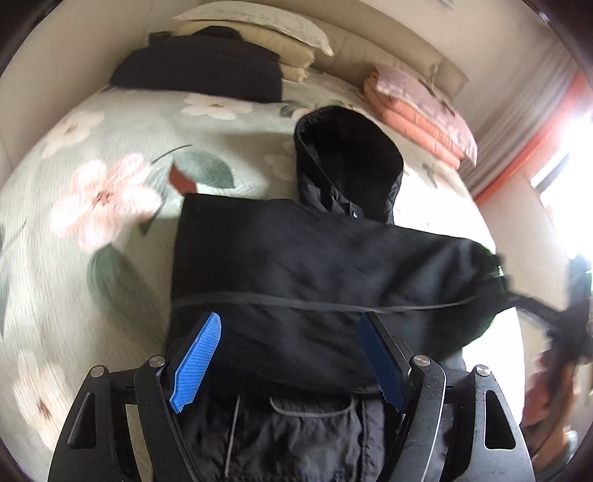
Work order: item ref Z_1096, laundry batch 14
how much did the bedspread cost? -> Can't tell, the photo doesn't show its price.
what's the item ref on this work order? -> The item ref is Z_1096.
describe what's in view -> A black garment with a raised collar or hood lies partly folded on a flower-patterned bed, with pillows and folded bedding behind it, blue-padded gripper jaws in front and another dark gripper device at the right.
Which has the larger distance to the camera, pixel (115, 239) or the folded black garment @ (200, 66)? -> the folded black garment @ (200, 66)
How far does the folded pink quilt @ (418, 111) lie from the point of view of this shot? -> roughly 820 mm
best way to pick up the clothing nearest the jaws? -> Pinch a fabric edge gently and lift slowly so the folds don't slip or snag.
